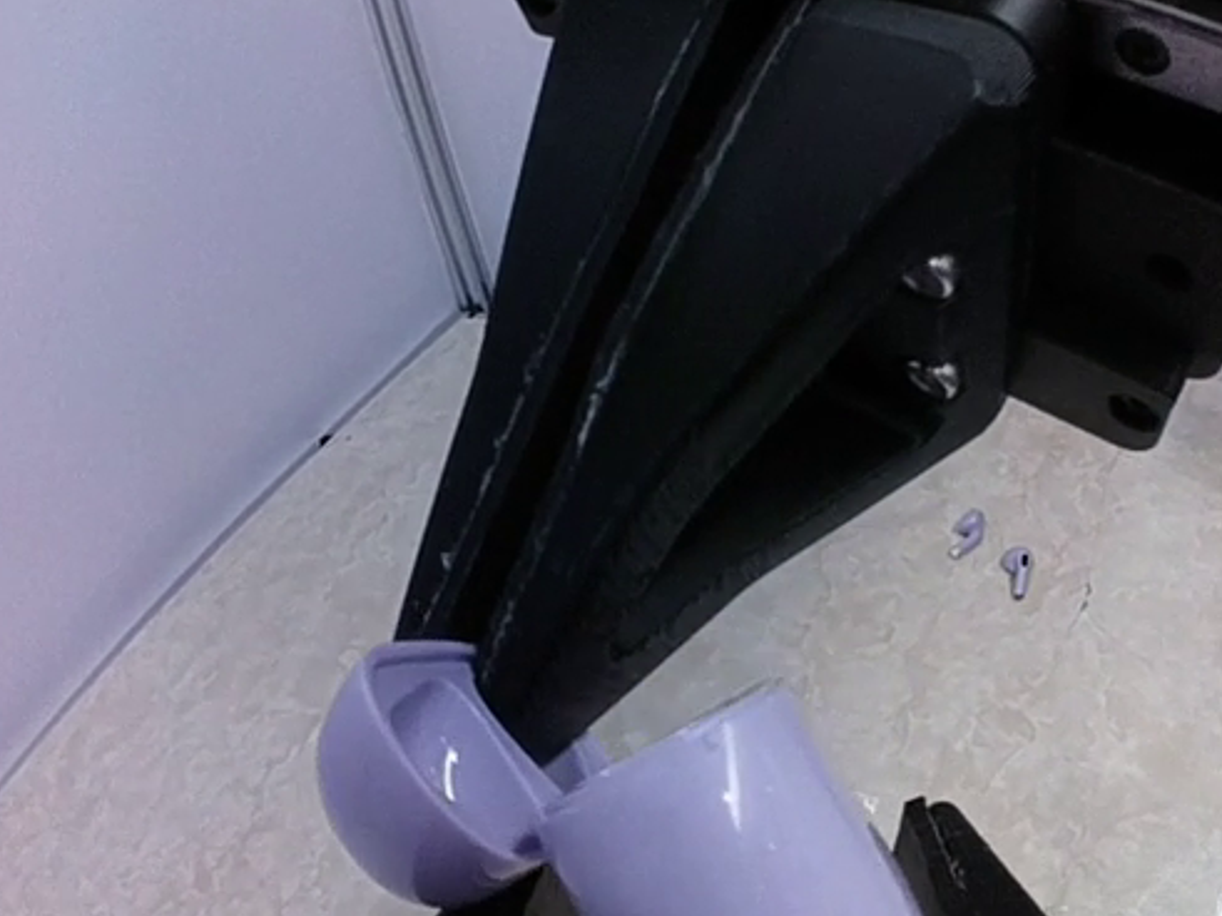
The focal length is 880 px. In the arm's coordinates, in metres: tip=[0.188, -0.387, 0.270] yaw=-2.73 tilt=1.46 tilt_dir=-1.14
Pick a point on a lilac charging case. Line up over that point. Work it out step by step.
Lilac charging case: at (720, 859)
Spot straight below the gripper: below the picture
Offset right in the picture ≈ 0.003 m
Offset up in the picture ≈ -0.015 m (measured in the arm's xy plane; from this camera angle, the point appears above the landing spot)
Picture right, in the arm's axes = (cos(yaw), sin(yaw)) = (cos(-2.73), sin(-2.73)) = (-0.916, -0.400)
Picture up, in the arm's axes = (-sin(yaw), cos(yaw)) = (0.400, -0.916)
Move = offset right × picture right + offset up × picture up = 0.003 × (-0.916, -0.400) + (-0.015) × (0.400, -0.916) = (-0.009, 0.013) m
Target = tip + move = (0.188, -0.387) + (-0.009, 0.013) = (0.179, -0.374) m
Distance to move = √((-0.009)² + 0.013²) = 0.016 m
Lined up to begin with (within 0.02 m)? 0.016 < 0.02, so yes
